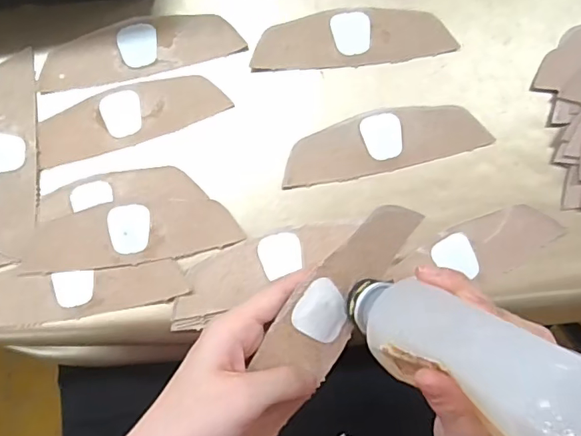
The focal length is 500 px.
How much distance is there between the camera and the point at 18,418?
3.408 ft

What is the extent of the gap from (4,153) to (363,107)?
0.996 feet

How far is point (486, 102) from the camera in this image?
44.1 cm

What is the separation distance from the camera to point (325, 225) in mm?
413

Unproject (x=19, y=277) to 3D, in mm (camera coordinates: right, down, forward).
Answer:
(-219, 48, 399)

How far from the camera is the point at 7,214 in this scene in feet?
1.324

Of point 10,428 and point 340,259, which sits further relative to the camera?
point 10,428

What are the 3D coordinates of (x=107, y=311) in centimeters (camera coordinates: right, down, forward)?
(-14.9, 7.6, 40.5)

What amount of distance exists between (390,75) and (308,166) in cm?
10.9

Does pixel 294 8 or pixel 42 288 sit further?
pixel 294 8

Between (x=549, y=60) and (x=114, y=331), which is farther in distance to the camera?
(x=549, y=60)

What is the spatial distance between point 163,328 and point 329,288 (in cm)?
16.6

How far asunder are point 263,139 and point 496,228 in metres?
0.208

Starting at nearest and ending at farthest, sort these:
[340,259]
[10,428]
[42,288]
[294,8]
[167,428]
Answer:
[167,428] → [340,259] → [42,288] → [294,8] → [10,428]

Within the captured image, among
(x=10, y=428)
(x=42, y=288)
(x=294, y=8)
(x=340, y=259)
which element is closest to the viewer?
(x=340, y=259)

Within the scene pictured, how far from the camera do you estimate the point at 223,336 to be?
0.276 metres

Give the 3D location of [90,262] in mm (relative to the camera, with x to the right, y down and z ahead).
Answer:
(-163, 36, 405)

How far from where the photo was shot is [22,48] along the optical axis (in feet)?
1.372

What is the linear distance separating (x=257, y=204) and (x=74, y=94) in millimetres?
183

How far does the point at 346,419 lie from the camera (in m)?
0.474

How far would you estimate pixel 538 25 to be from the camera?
44.6 centimetres

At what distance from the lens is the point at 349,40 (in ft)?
1.425

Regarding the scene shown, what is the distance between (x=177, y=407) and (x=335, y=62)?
1.003ft
